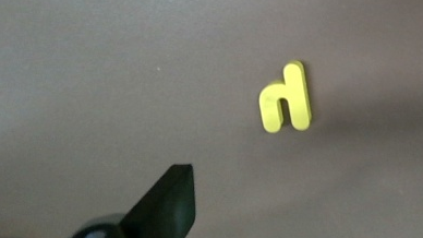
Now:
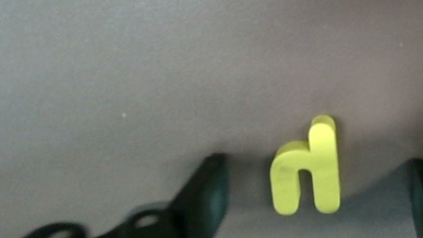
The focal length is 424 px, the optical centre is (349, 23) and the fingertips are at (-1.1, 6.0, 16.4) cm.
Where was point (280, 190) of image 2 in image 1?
[267, 114]
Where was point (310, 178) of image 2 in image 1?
[287, 104]
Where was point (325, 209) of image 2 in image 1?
[299, 126]
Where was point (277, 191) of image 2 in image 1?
[265, 115]
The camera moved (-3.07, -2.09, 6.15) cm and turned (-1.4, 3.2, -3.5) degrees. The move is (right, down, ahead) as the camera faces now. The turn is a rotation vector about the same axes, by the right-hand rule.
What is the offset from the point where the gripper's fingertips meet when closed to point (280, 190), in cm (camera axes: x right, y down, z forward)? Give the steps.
Same point in image 1: (267, 114)
Lens distortion: small
With the camera's turn undone = (267, 114) rotated by (1.4, -3.2, 3.5) degrees = (237, 98)
Parallax in y = 98 - 190 = -92 px
Pixels from centre = 98 - 23 = 75 px
Depth = (focal length · move down - pixels from centre · move ahead) / parallax = (424 · (-2.09) - 75 · 6.15) / (-92) = (-886.16 - 461.25) / (-92) = -1347.41 / (-92) = 14.6 cm
Right of the camera = (x - centre x) · depth / focal length = (280 - 349) · 14.6 / 424 = -2.4 cm
Down from the camera = (y - centre y) · depth / focal length = (190 - 23) · 14.6 / 424 = 5.8 cm
From the fingertips = (right, down, depth) - fingertips = (-2.4, 5.8, 14.6) - (-1.1, 6.0, 16.4) = (-1.3, -0.2, -1.8) cm
If I closed now, would that point be between the fingertips? yes
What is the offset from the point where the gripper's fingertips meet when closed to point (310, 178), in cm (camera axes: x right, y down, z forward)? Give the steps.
Same point in image 1: (287, 104)
Lens distortion: small
With the camera's turn undone = (287, 104) rotated by (1.4, -3.2, 3.5) degrees = (258, 89)
Parallax in y = 89 - 178 = -89 px
Pixels from centre = 89 - 23 = 66 px
Depth = (focal length · move down - pixels from centre · move ahead) / parallax = (424 · (-2.09) - 66 · 6.15) / (-89) = (-886.16 - 405.9) / (-89) = -1292.06 / (-89) = 14.5 cm
Right of the camera = (x - centre x) · depth / focal length = (310 - 349) · 14.5 / 424 = -1.3 cm
Down from the camera = (y - centre y) · depth / focal length = (178 - 23) · 14.5 / 424 = 5.3 cm
From the fingertips = (right, down, depth) - fingertips = (-1.3, 5.3, 14.5) - (-1.1, 6.0, 16.4) = (-0.2, -0.7, -1.9) cm
If I closed now, would that point be between the fingertips? yes
